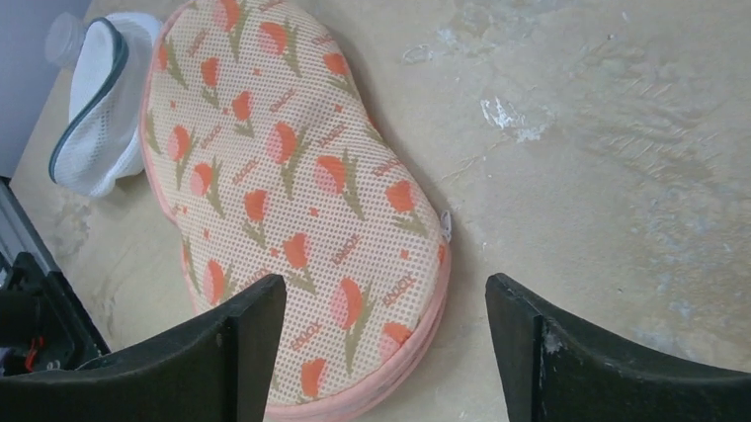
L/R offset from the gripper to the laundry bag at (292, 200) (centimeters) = left by 6
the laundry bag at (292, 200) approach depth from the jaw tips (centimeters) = 11
